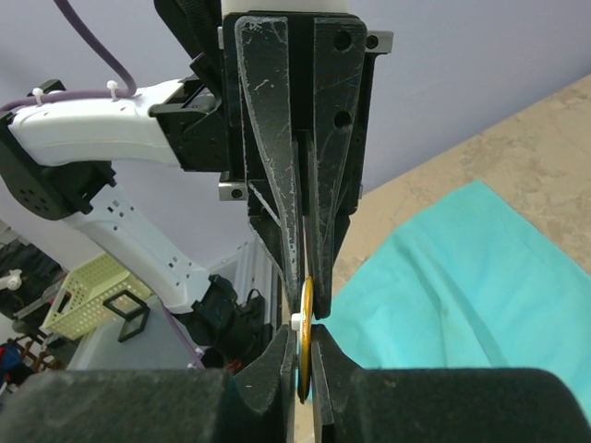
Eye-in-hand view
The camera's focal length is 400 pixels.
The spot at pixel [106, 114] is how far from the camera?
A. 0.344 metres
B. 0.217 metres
A.

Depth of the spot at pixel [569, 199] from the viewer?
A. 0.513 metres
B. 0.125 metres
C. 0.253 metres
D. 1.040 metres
A.

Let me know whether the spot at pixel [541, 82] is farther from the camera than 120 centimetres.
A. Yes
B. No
B.

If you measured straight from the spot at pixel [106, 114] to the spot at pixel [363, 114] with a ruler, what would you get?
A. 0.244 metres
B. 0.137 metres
A.

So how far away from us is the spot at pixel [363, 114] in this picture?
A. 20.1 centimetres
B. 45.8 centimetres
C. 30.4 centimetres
A.

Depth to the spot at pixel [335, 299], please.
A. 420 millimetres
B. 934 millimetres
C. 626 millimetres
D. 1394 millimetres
C.

